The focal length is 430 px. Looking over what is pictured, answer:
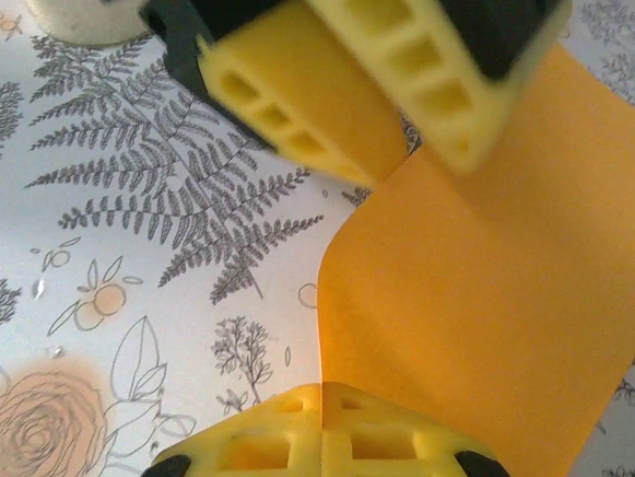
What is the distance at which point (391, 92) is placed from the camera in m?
0.085

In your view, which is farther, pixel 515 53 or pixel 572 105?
pixel 572 105

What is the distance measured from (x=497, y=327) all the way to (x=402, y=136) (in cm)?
6.8

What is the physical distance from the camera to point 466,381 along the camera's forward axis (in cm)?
13.0

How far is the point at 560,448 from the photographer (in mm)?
125

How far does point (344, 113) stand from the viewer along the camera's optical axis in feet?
0.371

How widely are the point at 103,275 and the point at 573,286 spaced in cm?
16.0

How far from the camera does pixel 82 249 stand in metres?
0.148

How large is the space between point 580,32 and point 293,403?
0.231m

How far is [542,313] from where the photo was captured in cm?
14.0

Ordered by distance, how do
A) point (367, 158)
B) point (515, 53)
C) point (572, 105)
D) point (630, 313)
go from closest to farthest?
point (515, 53) < point (367, 158) < point (630, 313) < point (572, 105)

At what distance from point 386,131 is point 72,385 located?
121 millimetres

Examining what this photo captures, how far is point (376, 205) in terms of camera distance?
15.2 centimetres

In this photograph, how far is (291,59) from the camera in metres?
0.102

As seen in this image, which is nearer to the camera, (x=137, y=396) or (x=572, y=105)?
(x=137, y=396)

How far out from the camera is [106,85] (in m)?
0.182

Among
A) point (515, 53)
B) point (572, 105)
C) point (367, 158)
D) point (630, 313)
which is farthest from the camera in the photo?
point (572, 105)

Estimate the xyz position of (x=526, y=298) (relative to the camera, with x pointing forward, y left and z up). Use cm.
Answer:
(14.1, -6.9, -2.0)

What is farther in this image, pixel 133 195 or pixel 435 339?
pixel 133 195

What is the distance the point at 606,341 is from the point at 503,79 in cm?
11.0

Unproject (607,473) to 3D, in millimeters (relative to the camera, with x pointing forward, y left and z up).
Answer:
(124, -85, -69)

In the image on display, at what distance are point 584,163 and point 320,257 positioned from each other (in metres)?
0.109

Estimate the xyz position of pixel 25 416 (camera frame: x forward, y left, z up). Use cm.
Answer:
(12.4, 8.6, -5.3)
